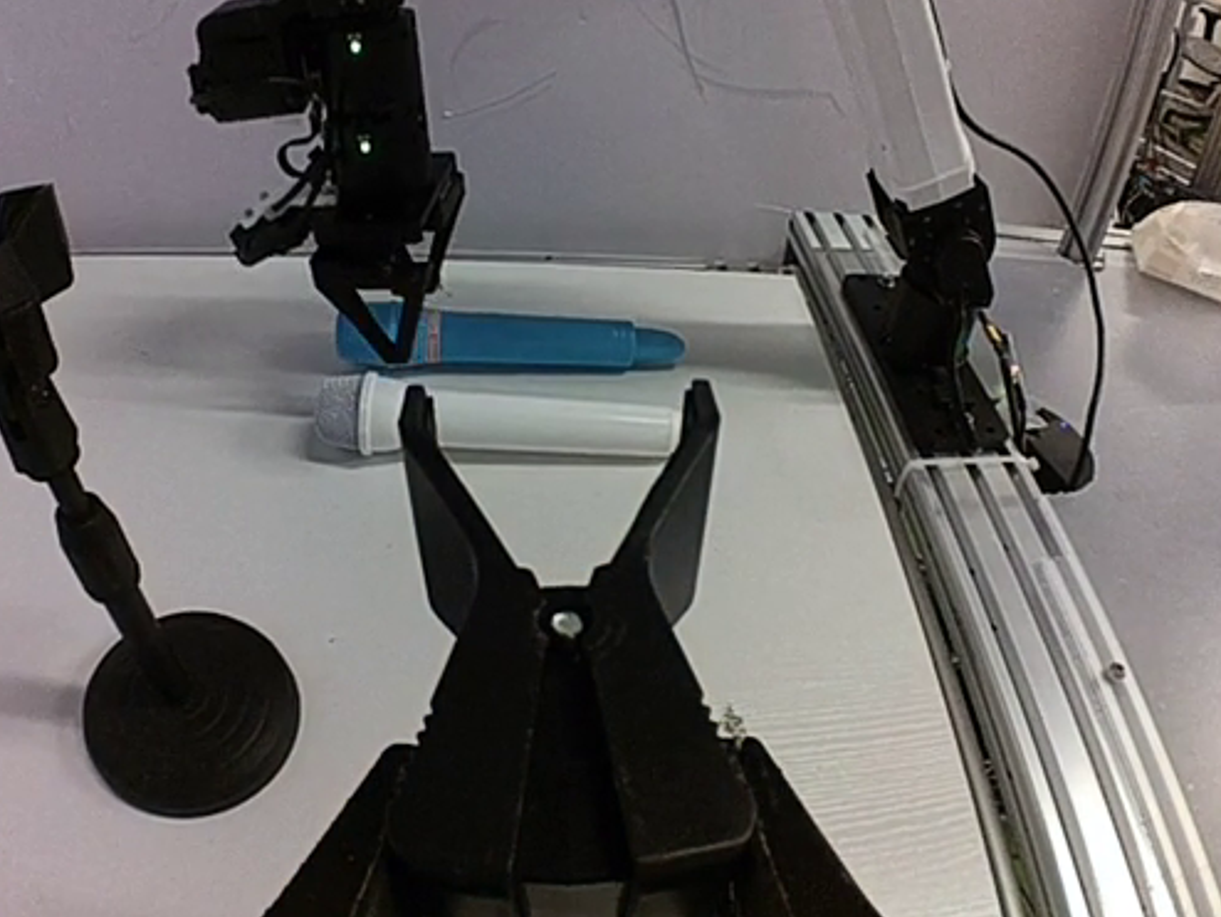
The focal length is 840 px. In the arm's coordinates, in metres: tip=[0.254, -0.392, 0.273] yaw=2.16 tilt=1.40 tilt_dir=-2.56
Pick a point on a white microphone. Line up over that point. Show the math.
White microphone: pixel (357, 406)
Going straight down, the gripper lands at: (570, 784)
Error right in the picture ~ -0.119 m
Error up in the picture ~ 0.327 m
Picture right, in the arm's axes = (cos(yaw), sin(yaw)) = (cos(2.16), sin(2.16)) = (-0.556, 0.831)
Picture up, in the arm's axes = (-sin(yaw), cos(yaw)) = (-0.831, -0.556)
Move = error right * picture right + error up * picture up = -0.119 * (-0.556, 0.831) + 0.327 * (-0.831, -0.556) = (-0.206, -0.281) m
Target = tip + move = (0.254, -0.392) + (-0.206, -0.281) = (0.048, -0.673) m
Distance to move = sqrt((-0.206)**2 + (-0.281)**2) = 0.348 m
Lined up before moving (within 0.02 m)? 0.348 >= 0.02, so no
